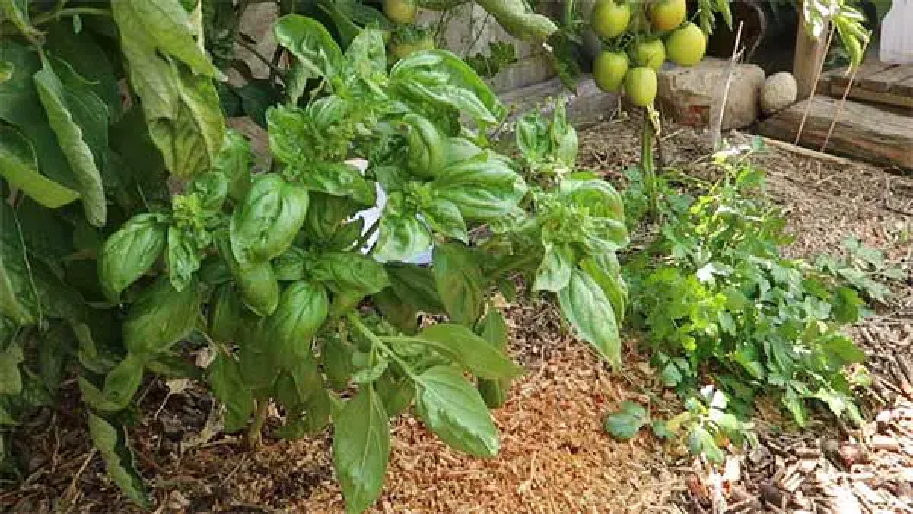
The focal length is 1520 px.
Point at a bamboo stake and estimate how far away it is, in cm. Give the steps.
Pixel: (726, 90)
Edges: (714, 149), (740, 22)
Apparent span = √((740 − 714)² + (149 − 22)²) = 130 px
Real span ≈ 30.8 cm
Depth = focal length × real span ÷ apparent span = 1520 × 30.8 ÷ 130 = 360.1 cm
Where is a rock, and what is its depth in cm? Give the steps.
Pixel: (708, 93)
Edges: (659, 92), (760, 93)
Apparent span = √((760 − 659)² + (93 − 92)²) = 101 px
Real span ≈ 24.9 cm
Depth = focal length × real span ÷ apparent span = 1520 × 24.9 ÷ 101 = 374.7 cm
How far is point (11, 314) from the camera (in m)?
1.99
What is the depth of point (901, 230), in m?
3.35
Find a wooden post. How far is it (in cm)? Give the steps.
Pixel: (808, 57)
Edges: (801, 3), (804, 98)
Apparent span = √((804 − 801)² + (98 − 3)²) = 95 px
Real span ≈ 24.0 cm
Depth = focal length × real span ÷ apparent span = 1520 × 24.0 ÷ 95 = 384.0 cm
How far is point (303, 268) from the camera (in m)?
2.10
